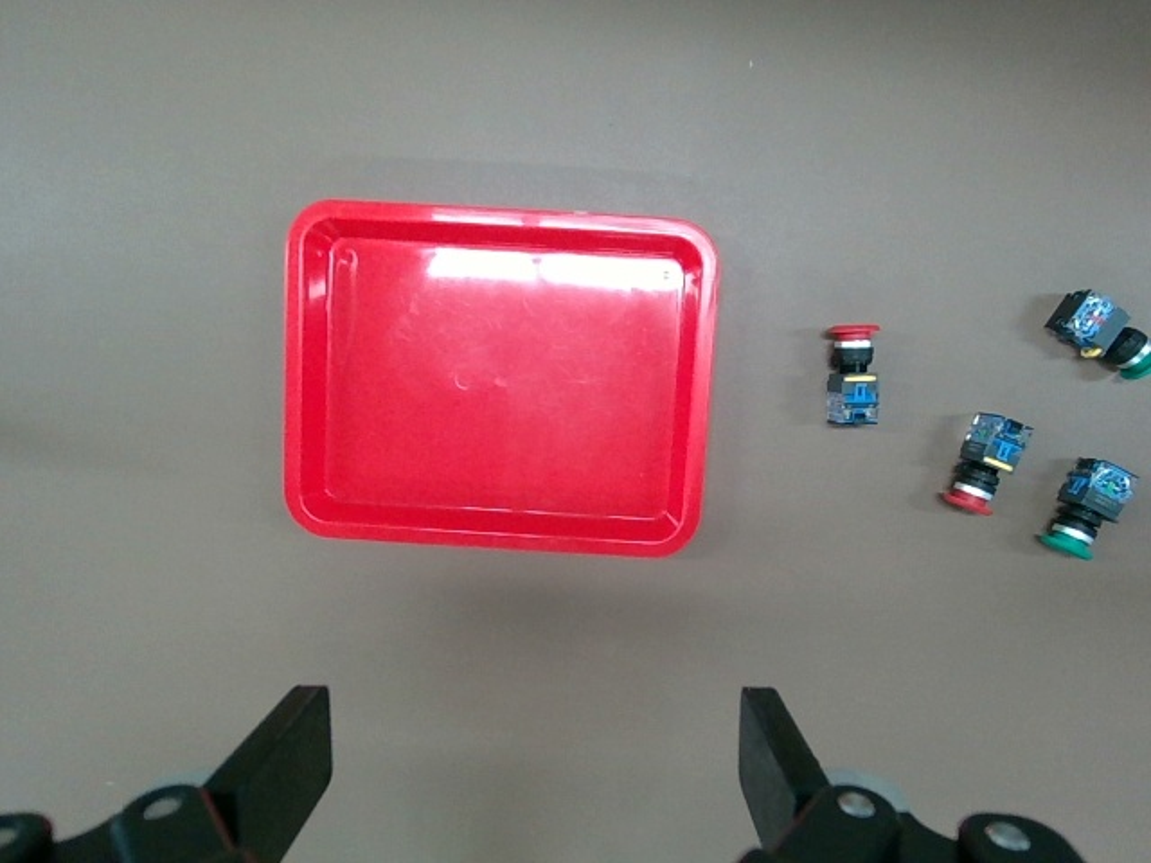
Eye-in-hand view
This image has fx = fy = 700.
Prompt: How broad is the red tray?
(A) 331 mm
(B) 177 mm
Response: (A) 331 mm

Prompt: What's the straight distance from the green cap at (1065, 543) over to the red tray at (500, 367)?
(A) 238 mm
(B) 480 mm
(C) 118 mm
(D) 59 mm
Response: (B) 480 mm

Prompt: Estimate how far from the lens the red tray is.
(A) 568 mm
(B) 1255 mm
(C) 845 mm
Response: (A) 568 mm

